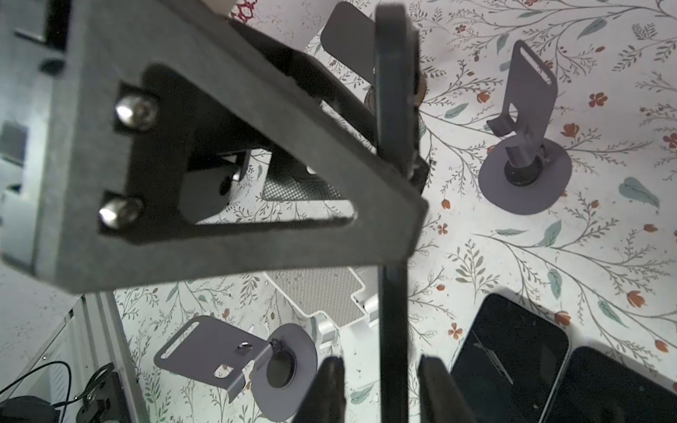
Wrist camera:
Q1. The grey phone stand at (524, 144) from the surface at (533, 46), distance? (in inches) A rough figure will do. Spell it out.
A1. seven inches

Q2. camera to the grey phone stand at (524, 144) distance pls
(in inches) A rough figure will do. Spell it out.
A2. ten inches

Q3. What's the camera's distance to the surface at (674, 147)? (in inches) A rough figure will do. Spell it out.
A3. ten inches

